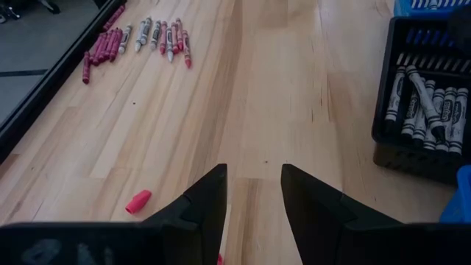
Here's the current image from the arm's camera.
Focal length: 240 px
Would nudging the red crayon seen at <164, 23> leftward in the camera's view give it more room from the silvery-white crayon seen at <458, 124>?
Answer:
Yes.
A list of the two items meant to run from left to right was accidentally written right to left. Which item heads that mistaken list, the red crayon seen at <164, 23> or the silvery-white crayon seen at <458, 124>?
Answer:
The silvery-white crayon.
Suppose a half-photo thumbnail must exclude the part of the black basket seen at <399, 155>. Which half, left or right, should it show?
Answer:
Left.
